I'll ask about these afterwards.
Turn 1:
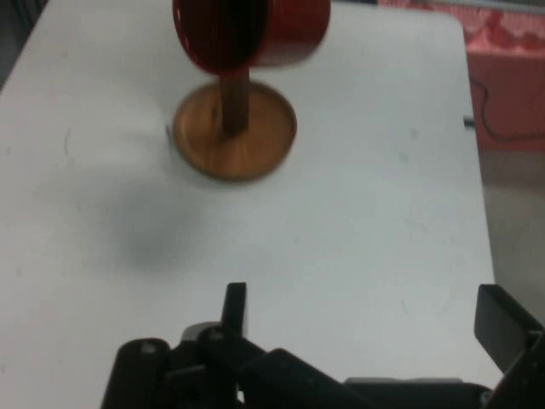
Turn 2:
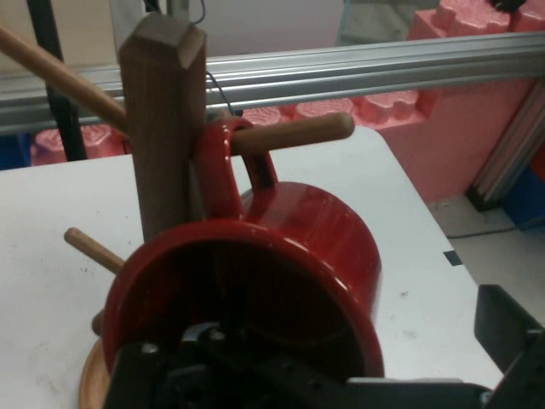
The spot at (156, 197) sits 8.4 inches from the camera.
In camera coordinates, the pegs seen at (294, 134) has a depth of 6.9 inches.
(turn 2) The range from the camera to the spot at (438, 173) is 48.1 inches.
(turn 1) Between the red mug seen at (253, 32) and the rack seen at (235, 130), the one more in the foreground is the red mug.
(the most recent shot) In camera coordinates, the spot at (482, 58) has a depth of 33.9 inches.
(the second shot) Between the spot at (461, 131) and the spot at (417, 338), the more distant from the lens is the spot at (461, 131).
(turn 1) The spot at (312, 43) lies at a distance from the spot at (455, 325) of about 11.8 inches.
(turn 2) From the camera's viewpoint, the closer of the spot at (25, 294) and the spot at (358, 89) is the spot at (25, 294).
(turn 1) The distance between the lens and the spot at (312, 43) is 16.8 inches.
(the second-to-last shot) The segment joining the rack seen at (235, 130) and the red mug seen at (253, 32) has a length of 5.7 inches.
